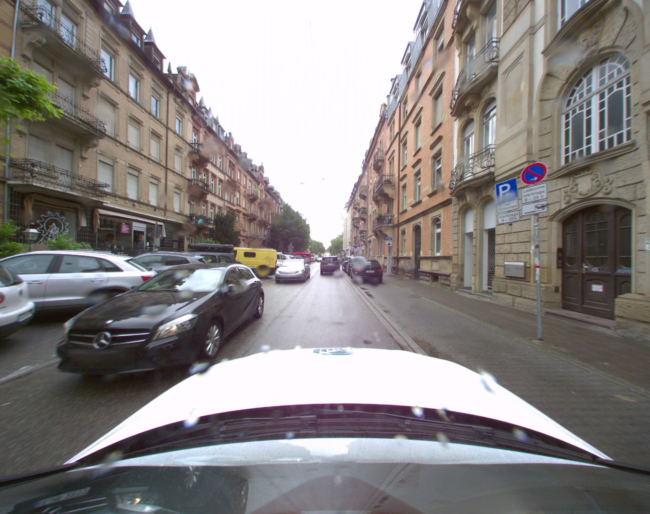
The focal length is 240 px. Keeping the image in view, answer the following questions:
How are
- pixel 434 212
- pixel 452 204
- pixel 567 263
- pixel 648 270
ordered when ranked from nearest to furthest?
pixel 648 270, pixel 567 263, pixel 452 204, pixel 434 212

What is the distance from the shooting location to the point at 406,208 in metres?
17.7

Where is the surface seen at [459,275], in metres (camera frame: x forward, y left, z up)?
(10.47, -5.60, -0.86)

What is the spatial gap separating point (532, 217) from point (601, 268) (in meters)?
1.93

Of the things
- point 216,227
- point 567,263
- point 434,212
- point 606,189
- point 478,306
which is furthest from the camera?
point 216,227

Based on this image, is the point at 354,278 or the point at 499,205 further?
the point at 354,278

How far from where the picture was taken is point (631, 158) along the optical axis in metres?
4.63

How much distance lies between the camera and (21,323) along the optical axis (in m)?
3.79

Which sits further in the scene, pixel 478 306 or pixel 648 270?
pixel 478 306

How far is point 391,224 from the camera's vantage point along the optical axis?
20.9 meters

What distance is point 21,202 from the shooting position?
1119 centimetres

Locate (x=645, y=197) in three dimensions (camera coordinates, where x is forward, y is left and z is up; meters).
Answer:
(4.32, -5.61, 1.02)

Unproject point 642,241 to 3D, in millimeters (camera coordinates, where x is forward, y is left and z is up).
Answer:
(4334, -5578, 255)

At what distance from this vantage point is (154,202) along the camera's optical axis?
20202mm

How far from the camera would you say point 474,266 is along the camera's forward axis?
9.37 metres

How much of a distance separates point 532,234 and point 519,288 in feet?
5.10

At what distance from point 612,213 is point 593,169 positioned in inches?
39.3

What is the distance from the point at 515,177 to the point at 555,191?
221 cm

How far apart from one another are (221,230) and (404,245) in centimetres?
1808

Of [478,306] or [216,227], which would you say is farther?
[216,227]

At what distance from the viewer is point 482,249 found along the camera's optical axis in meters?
9.26

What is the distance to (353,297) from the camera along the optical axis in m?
9.03

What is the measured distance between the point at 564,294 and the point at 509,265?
4.86ft
